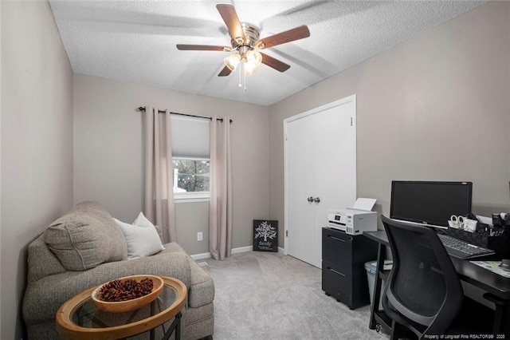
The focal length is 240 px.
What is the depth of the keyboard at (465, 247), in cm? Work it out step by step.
Edge pixels: (437, 234), (494, 253)
Physical span ≈ 36.7 cm
Span in pixels = √((494 - 437)² + (253 - 234)²) = 60 px
Distance from the camera = focal length × physical span / span in pixels = 240 × 36.7 / 60 = 146.8 cm
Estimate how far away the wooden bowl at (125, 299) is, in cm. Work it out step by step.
Edge pixels: (92, 300), (164, 283)
Physical span ≈ 32.7 cm
Span in pixels = √((164 - 92)² + (300 - 283)²) = 74 px
Distance from the camera = focal length × physical span / span in pixels = 240 × 32.7 / 74 = 106.1 cm
